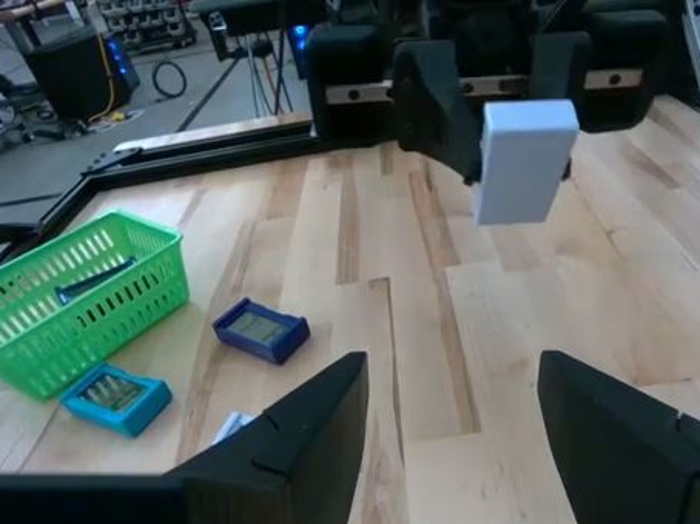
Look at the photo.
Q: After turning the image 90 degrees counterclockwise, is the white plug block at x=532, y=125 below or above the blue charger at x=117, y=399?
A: above
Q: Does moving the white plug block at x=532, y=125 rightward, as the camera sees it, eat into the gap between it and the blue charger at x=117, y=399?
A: no
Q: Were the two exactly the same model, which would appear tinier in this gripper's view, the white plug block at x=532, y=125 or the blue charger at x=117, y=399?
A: the blue charger
